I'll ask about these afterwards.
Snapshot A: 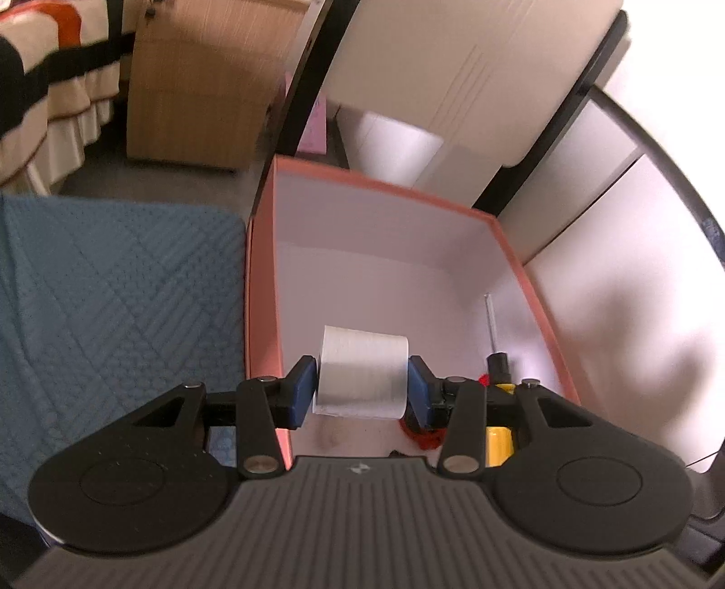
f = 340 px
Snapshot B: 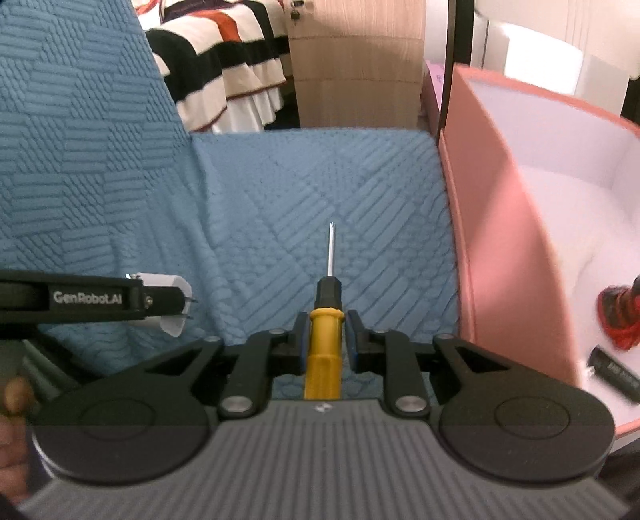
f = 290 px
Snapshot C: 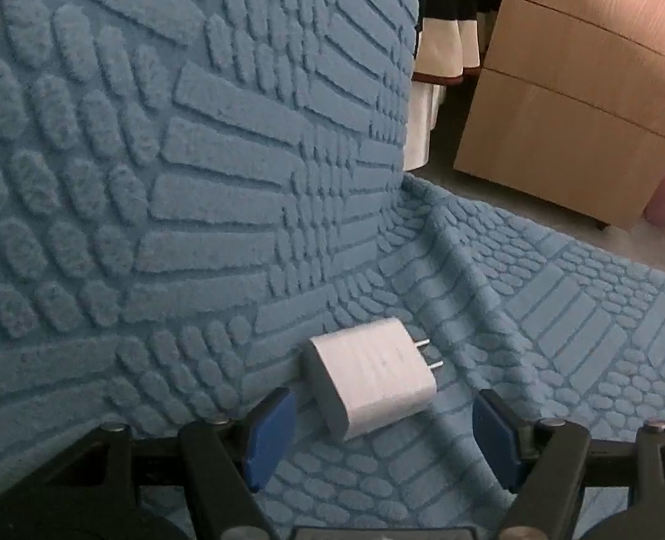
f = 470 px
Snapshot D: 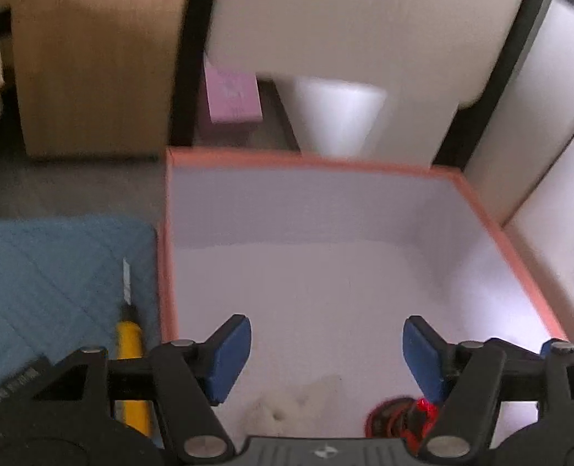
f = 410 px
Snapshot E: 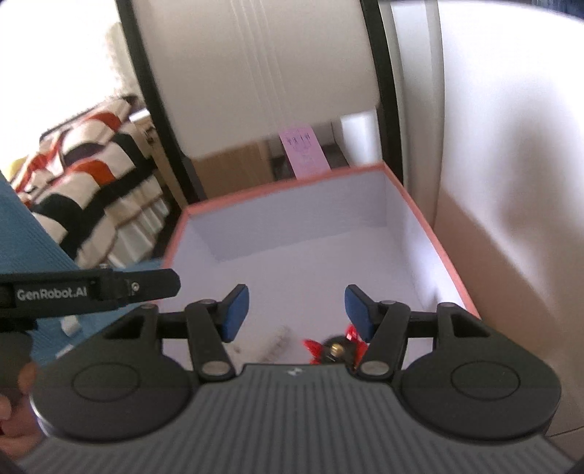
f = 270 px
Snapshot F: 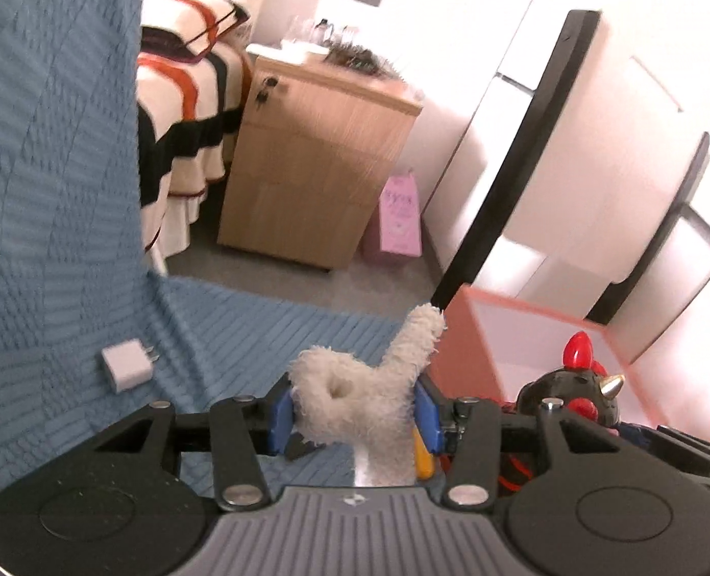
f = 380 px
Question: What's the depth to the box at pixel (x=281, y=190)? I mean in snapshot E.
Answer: about 380 millimeters

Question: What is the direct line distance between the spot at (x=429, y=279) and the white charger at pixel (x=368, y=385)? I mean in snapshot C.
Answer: about 91 millimeters

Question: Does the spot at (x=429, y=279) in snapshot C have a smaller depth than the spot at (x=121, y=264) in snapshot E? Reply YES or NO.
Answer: YES

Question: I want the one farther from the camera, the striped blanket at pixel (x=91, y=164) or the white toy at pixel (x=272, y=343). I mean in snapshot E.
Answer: the striped blanket

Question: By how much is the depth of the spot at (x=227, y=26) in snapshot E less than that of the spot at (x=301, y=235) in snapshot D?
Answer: 159 millimeters

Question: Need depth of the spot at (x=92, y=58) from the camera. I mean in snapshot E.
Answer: about 808 millimeters

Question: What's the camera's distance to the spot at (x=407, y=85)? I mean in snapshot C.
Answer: about 233 millimeters

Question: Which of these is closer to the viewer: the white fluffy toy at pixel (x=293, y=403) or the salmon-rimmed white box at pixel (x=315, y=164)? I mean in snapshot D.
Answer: the white fluffy toy

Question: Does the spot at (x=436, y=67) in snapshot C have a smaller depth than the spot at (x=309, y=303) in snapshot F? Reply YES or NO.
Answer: YES

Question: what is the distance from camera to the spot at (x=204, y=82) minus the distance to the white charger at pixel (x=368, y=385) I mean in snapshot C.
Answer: about -81 millimeters

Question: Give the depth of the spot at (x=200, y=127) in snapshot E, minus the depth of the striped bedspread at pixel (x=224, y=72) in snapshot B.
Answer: -229 millimeters

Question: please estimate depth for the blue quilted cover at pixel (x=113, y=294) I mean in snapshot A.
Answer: about 263 millimeters

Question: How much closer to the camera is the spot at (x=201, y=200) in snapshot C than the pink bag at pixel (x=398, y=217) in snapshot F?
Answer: 1188 millimeters

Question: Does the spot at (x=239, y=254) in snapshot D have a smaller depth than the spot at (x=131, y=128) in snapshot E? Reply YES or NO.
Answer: YES

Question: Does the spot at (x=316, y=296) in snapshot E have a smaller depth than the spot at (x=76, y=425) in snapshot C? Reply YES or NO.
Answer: NO

